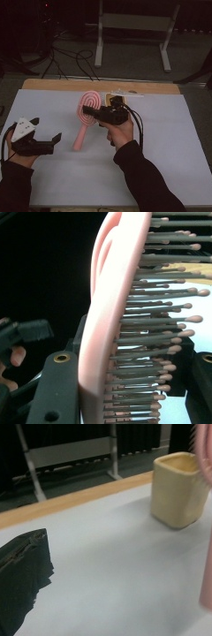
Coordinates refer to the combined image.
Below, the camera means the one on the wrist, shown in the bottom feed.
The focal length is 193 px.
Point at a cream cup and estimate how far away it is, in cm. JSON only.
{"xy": [177, 490], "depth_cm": 30.4}
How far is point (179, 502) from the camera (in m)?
0.314
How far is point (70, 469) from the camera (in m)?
2.117
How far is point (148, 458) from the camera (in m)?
2.438
